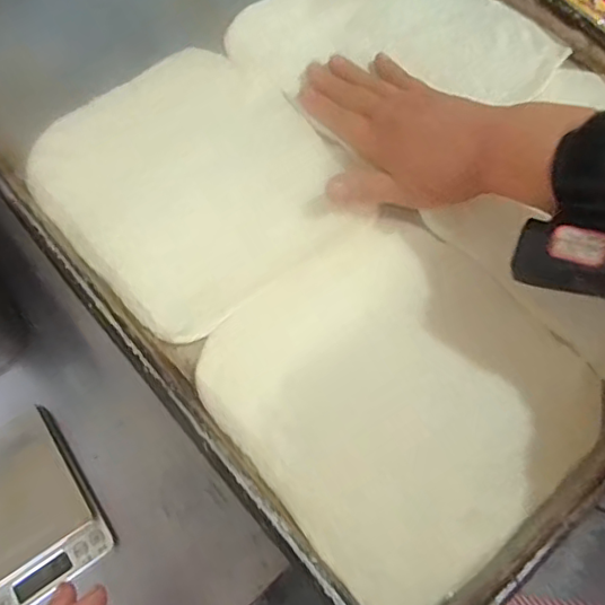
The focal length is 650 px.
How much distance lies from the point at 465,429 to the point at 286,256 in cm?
15.5

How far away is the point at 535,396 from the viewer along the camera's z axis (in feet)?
1.296

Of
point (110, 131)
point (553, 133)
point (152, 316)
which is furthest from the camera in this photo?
point (110, 131)

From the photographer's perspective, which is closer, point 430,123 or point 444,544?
point 444,544

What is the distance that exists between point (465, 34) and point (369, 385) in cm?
28.6

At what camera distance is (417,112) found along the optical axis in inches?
16.43

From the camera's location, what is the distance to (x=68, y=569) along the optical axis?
47.8 cm

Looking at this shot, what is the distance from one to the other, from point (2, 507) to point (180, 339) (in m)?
0.198

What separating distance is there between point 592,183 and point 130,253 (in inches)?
11.02

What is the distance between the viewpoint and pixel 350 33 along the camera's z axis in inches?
19.14

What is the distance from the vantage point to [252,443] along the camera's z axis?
38.2cm

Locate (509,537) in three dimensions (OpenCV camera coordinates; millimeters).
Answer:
(114, 129, 367)

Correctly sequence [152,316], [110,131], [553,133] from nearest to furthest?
[553,133], [152,316], [110,131]

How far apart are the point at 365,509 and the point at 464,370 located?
0.335 ft

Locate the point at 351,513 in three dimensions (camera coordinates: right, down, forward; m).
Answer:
(0.028, 0.117, 0.372)

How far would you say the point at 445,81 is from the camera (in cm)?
46.9

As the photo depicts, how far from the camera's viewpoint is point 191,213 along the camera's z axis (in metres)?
0.437

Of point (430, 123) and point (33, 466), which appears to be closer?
point (430, 123)

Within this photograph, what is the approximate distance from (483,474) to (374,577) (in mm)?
85

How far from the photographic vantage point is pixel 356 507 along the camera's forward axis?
374 millimetres

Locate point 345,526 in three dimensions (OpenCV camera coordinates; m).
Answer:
(0.024, 0.123, 0.369)

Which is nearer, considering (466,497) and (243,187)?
(466,497)

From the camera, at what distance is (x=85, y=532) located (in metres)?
0.487
